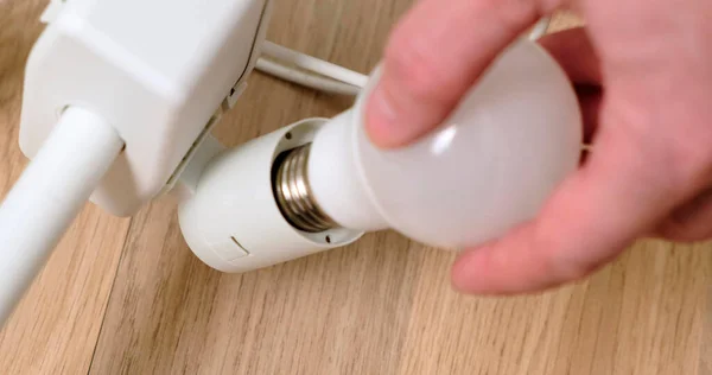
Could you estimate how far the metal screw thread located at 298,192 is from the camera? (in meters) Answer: Around 0.325 m.
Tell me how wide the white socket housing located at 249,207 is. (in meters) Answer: Around 0.045 m, I'd say.
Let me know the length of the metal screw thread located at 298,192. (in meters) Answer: Estimated 0.026 m.
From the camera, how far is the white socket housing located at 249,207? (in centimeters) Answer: That's 33.9 cm.
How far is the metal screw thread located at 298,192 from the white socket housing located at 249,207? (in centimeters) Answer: Around 2.2 cm, point to point.
